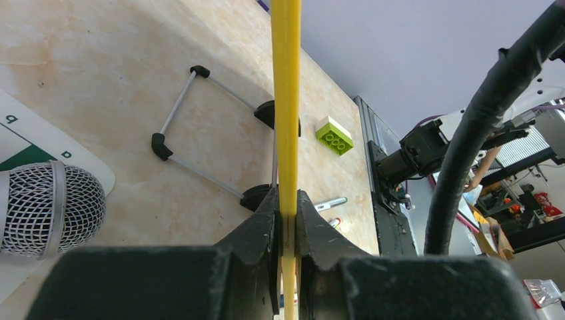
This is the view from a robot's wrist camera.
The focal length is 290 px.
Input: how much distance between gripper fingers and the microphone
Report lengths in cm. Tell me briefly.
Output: Looks like 11.1cm.
